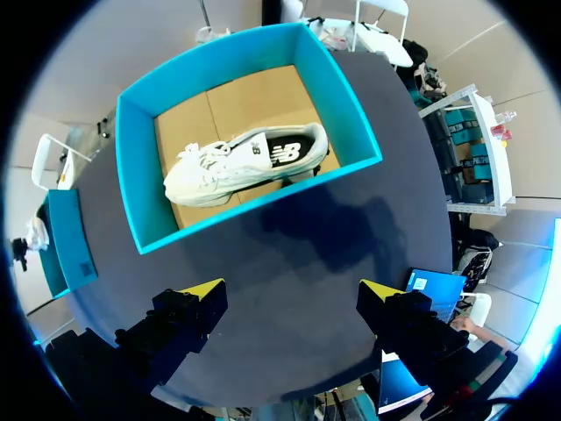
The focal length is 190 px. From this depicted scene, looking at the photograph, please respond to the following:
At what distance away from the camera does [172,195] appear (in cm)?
26.9

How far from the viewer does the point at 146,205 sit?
0.777 feet

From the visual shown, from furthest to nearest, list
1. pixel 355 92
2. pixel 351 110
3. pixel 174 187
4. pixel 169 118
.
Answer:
pixel 355 92 > pixel 169 118 > pixel 174 187 > pixel 351 110

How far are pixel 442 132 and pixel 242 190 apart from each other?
1.398m

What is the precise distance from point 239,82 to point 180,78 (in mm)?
137

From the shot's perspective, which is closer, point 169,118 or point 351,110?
point 351,110

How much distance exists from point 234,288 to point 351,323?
0.971ft

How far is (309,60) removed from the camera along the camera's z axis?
256 millimetres

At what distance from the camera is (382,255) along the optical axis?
15.26 inches

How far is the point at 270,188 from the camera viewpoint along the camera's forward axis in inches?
13.86

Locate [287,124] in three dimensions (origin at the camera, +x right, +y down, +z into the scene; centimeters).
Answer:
(-1.2, -18.4, 34.0)

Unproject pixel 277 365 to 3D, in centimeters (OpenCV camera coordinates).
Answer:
(-4.2, 40.5, 37.8)

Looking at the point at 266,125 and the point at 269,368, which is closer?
the point at 266,125

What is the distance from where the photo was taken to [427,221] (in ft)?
1.313

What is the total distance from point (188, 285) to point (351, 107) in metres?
0.461

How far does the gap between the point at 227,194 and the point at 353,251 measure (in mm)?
278

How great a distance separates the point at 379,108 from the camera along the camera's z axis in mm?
367

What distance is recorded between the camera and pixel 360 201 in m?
0.372

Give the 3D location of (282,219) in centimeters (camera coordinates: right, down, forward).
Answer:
(-2.0, 0.8, 35.5)

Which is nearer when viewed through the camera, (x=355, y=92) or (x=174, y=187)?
(x=174, y=187)

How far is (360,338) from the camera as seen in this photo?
1.311 feet

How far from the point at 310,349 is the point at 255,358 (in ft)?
0.483

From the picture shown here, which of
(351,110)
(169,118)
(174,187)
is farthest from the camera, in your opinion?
(169,118)
